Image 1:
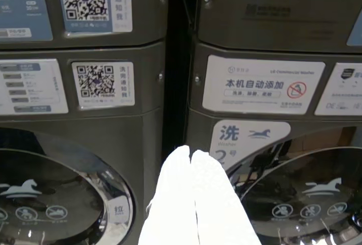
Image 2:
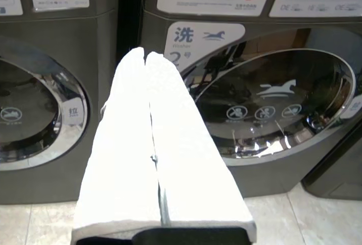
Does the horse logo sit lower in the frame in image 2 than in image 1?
no
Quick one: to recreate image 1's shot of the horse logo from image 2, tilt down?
no
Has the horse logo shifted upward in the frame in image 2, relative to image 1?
yes
